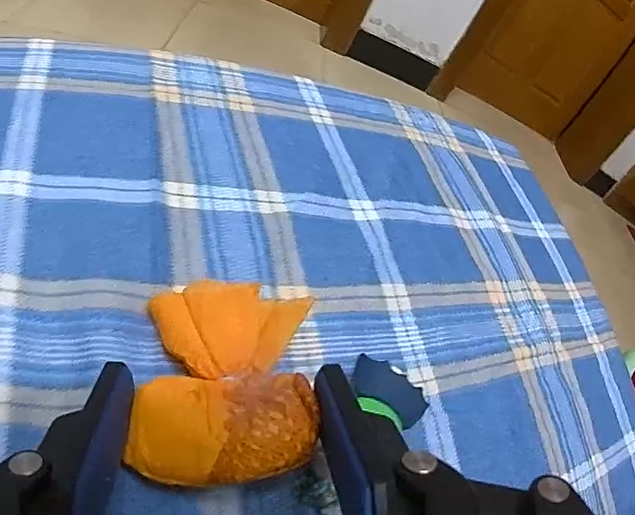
[request] the point at 139,228 vs the point at 565,448, which is further away
[reply] the point at 565,448
[request] What's the camera's distance to the point at 530,420?
[reply] 18.9 centimetres
[request] In terms of depth, which comes first from the camera: the point at 521,42 or the point at 107,393?
[reply] the point at 107,393
[request] Answer this for the image: the point at 556,21 closer to the camera than the point at 60,380? Write 1 for yes and 0 for no.
[reply] 0
